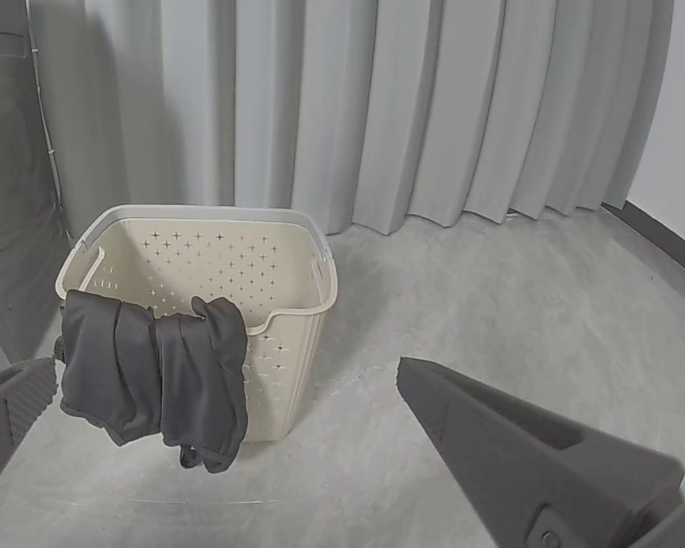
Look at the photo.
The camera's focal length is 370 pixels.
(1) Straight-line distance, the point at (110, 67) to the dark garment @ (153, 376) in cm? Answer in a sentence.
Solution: The point at (110, 67) and the dark garment @ (153, 376) sit about 77.9 centimetres from each other.
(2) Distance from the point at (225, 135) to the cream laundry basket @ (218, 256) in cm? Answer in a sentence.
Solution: The cream laundry basket @ (218, 256) and the point at (225, 135) are 45.7 centimetres apart.
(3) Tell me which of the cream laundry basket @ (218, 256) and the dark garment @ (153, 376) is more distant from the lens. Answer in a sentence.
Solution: Of the cream laundry basket @ (218, 256) and the dark garment @ (153, 376), the one farther from the camera is the cream laundry basket.
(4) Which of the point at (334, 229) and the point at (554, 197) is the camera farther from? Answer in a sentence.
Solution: Of the point at (334, 229) and the point at (554, 197), the one farther from the camera is the point at (554, 197).
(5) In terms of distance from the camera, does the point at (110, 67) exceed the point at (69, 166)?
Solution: no
